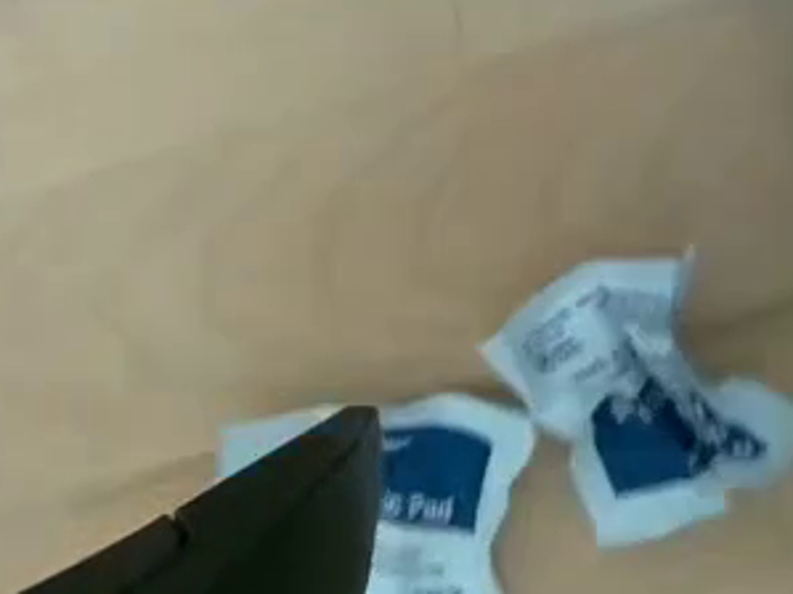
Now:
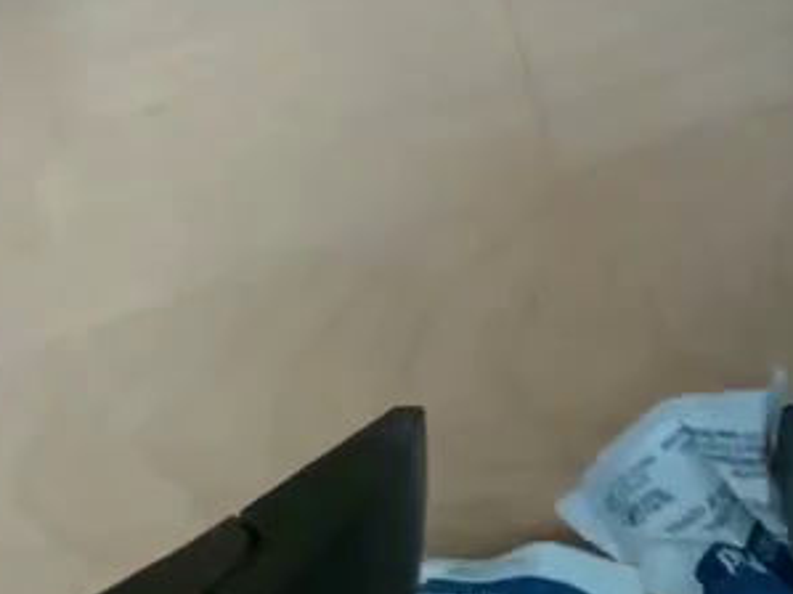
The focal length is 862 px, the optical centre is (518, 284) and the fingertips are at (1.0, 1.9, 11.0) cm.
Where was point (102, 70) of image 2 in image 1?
out of view
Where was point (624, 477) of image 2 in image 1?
[541, 328]
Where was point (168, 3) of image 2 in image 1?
out of view
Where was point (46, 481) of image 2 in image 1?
out of view
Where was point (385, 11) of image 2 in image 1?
out of view
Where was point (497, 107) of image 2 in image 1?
[417, 7]
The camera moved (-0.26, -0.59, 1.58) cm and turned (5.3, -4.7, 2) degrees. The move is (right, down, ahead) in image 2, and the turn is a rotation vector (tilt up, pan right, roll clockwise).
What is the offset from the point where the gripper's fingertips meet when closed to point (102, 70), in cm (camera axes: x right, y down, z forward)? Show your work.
Same point in image 1: out of view, so can't triangulate
Estimated depth ≈ 11.6 cm
Right of the camera = (x − centre x) × depth / focal length = (102 − 518) × 11.6 / 862 = -5.6 cm
Down from the camera = (y − centre y) × depth / focal length = (70 − 284) × 11.6 / 862 = -2.9 cm
From the fingertips = (right, down, depth) − fingertips = (-5.6, -2.9, 11.6) − (1.0, 1.9, 11.0) = (-6.6, -4.8, 0.6) cm
Would the fingertips close on that exact spot? no
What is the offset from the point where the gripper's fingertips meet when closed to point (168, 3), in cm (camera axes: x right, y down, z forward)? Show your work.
Same point in image 1: out of view, so can't triangulate
Estimated depth ≈ 11.5 cm
Right of the camera = (x − centre x) × depth / focal length = (168 − 518) × 11.5 / 862 = -4.7 cm
Down from the camera = (y − centre y) × depth / focal length = (3 − 284) × 11.5 / 862 = -3.7 cm
From the fingertips = (right, down, depth) − fingertips = (-4.7, -3.7, 11.5) − (1.0, 1.9, 11.0) = (-5.7, -5.6, 0.5) cm
Would the fingertips close on that exact spot? no
